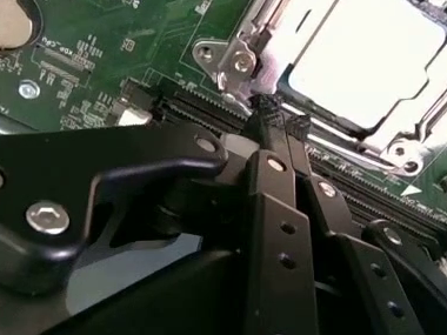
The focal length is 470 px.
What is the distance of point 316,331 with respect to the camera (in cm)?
7.0

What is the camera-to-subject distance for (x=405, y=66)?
6.19 inches

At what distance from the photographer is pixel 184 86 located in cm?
17.5

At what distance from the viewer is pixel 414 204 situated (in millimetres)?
197

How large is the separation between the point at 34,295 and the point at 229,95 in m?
0.114

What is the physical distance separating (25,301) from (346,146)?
13.8 cm

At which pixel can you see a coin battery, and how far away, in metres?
(5, 16), 0.159 metres

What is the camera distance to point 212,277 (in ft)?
0.268

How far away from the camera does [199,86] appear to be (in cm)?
17.4

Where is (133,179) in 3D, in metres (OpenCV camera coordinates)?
(-0.018, 0.002, 0.094)

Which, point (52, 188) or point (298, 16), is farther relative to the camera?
point (298, 16)

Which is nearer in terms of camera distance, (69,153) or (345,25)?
(69,153)

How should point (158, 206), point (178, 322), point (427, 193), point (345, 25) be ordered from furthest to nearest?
point (427, 193) → point (345, 25) → point (158, 206) → point (178, 322)

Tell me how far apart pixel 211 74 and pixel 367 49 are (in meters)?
0.055

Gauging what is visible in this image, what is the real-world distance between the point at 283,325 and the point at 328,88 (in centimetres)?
11.1

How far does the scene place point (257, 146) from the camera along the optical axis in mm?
138

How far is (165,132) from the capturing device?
0.110 metres

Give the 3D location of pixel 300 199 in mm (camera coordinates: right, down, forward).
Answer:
(20, 8, 121)
